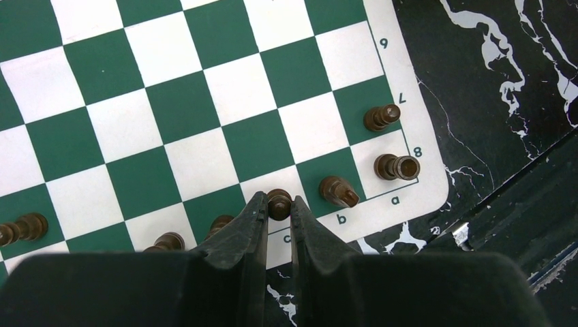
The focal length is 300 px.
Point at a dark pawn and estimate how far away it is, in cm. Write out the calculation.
Pixel: (28, 228)
Edge pixels: (20, 216), (25, 240)
Size in the image = sqrt((25 - 20)**2 + (240 - 216)**2) = 25 px
Physical size ~ 1.4 cm
Depth = focal length * physical size / size in the image = 300 * 1.4 / 25 = 16.8 cm
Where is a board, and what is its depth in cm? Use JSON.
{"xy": [185, 103], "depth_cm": 18.1}
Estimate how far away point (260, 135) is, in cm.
18.5
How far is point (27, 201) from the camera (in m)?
0.175
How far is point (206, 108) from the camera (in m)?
0.182
